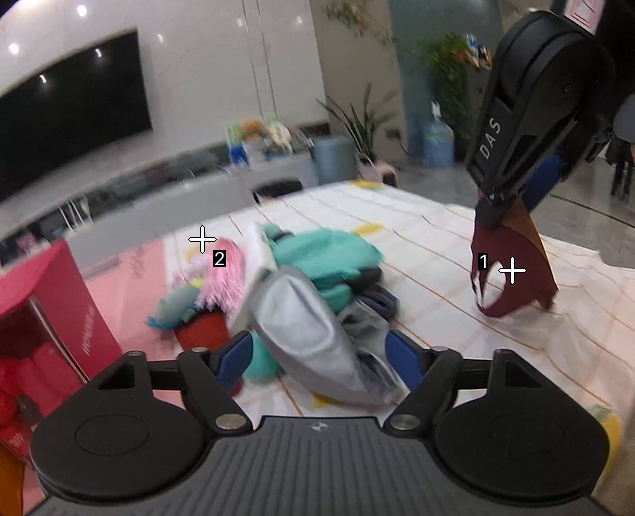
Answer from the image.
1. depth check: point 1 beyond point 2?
Nope
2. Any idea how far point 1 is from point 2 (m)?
Approx. 0.39 m
